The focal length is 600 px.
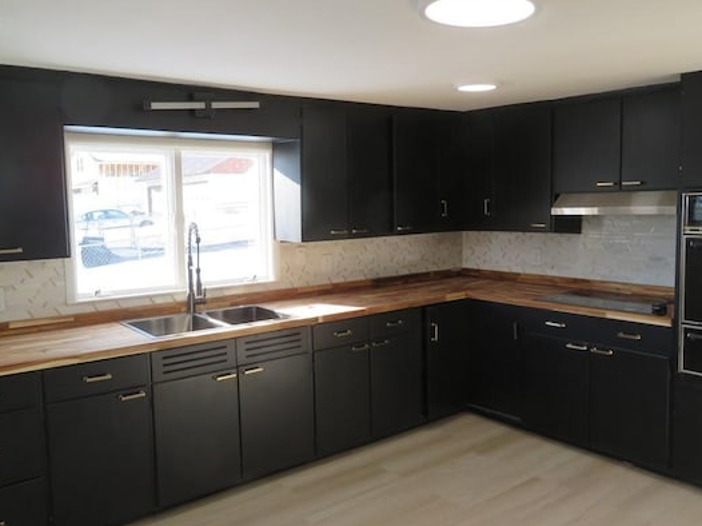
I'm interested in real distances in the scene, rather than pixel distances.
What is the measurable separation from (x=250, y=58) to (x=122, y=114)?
86cm

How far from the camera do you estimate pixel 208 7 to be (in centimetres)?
195

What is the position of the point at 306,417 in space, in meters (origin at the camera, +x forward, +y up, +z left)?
(3.55, -0.90, 0.26)

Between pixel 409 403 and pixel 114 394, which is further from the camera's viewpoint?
pixel 409 403

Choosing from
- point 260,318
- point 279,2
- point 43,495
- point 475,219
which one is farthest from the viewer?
point 475,219

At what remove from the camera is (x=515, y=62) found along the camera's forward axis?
2844 millimetres

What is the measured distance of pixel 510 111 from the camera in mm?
4269

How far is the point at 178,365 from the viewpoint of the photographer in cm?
305

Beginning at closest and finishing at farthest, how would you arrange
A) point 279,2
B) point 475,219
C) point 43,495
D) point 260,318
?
point 279,2 → point 43,495 → point 260,318 → point 475,219

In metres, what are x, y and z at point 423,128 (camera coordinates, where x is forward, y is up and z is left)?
(4.42, 0.99, -0.54)

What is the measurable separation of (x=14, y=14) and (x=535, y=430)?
364 cm

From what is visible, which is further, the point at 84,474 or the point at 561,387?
the point at 561,387

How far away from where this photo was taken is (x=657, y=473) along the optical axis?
11.2 feet

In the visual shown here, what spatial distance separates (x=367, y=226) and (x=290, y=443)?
1537 mm

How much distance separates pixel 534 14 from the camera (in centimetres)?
201

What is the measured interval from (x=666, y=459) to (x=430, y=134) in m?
2.60

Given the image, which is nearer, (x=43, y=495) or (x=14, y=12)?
(x=14, y=12)

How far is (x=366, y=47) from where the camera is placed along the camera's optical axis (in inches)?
99.2

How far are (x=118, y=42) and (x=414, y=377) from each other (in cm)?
273

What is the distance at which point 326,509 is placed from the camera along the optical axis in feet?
10.3

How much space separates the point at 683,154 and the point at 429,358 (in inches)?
78.5

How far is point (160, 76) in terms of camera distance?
121 inches

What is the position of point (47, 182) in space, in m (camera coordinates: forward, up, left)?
(2.94, 0.39, 1.48)
